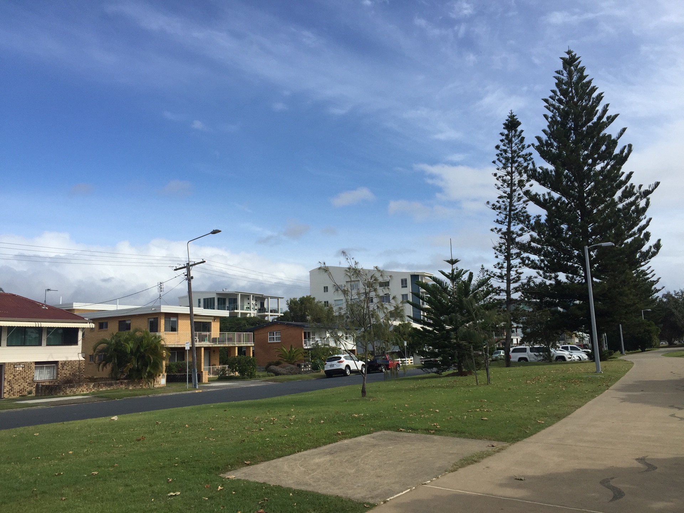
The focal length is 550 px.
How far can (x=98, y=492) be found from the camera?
6.26 meters

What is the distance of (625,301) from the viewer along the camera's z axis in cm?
3488

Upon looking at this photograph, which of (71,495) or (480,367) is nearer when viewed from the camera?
(71,495)

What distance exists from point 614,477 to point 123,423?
10.8m

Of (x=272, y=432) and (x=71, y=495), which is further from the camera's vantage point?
(x=272, y=432)

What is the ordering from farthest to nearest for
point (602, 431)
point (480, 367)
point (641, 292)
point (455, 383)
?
point (641, 292), point (480, 367), point (455, 383), point (602, 431)

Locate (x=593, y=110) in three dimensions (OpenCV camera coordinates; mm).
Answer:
(16785, -9743, 36500)

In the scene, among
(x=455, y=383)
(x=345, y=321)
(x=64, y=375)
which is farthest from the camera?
(x=64, y=375)

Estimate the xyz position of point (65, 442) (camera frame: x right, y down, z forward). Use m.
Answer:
(-5.19, 3.48, 10.24)

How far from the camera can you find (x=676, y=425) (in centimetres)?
945

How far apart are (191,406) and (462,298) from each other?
35.4 feet

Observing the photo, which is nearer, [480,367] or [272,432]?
[272,432]

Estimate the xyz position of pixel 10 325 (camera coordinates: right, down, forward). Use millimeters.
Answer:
(-18604, 3869, 30672)

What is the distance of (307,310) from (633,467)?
68.2 m

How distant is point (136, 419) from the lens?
13.9 metres

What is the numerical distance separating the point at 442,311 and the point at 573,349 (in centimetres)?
2308

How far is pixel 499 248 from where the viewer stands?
38.4m

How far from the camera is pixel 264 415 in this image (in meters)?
13.5

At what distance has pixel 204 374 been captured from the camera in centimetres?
3875

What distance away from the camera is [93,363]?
44.4m

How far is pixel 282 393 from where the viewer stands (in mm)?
24078

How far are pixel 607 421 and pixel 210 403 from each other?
13.5 meters

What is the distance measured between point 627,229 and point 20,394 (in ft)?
129
